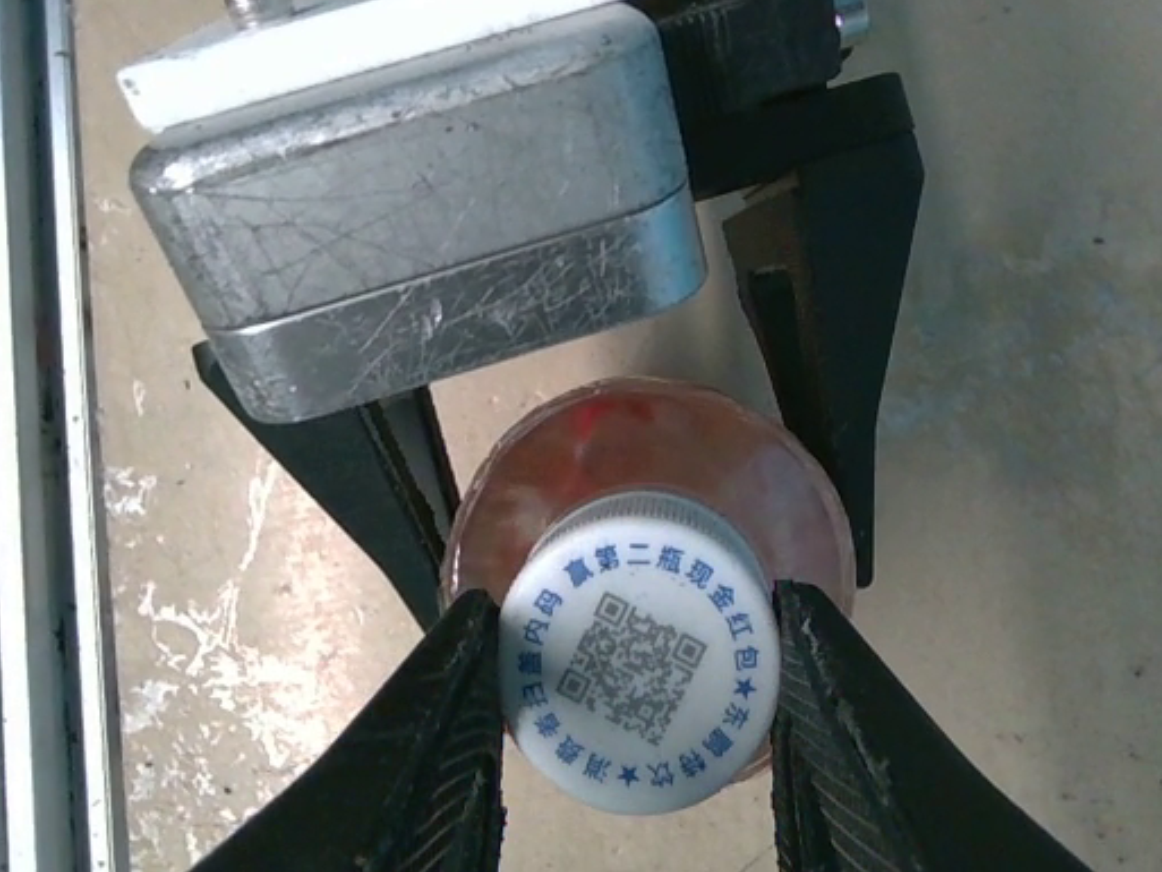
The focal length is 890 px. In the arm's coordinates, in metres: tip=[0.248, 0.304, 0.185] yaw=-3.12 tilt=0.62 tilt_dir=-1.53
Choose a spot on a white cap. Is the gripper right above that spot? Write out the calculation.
White cap: at (639, 630)
Going straight down, the gripper lands at: (641, 632)
Offset right in the picture ≈ 0.000 m
Offset up in the picture ≈ 0.001 m
Picture right, in the arm's axes = (cos(yaw), sin(yaw)) = (cos(-3.12), sin(-3.12)) = (-1.000, -0.022)
Picture up, in the arm's axes = (-sin(yaw), cos(yaw)) = (0.022, -1.000)
Move = offset right * picture right + offset up * picture up = 0.000 * (-1.000, -0.022) + 0.001 * (0.022, -1.000) = (0.000, -0.001) m
Goal = tip + move = (0.248, 0.304) + (0.000, -0.001) = (0.248, 0.303) m
Length of the move = sqrt(0.000^2 + (-0.001)^2) = 0.001 m
Lined up (within 0.02 m)? 0.001 < 0.02, so yes
